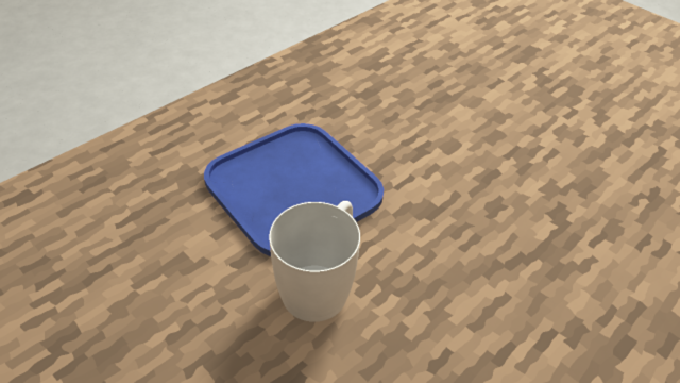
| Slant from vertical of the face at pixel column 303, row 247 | 7 degrees |
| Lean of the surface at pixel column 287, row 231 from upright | 2 degrees |
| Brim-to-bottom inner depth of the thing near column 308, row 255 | 9.0 centimeters |
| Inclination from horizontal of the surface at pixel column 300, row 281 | 89 degrees |
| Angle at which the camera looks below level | 46 degrees |
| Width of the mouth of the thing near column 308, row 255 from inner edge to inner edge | 8.1 centimeters |
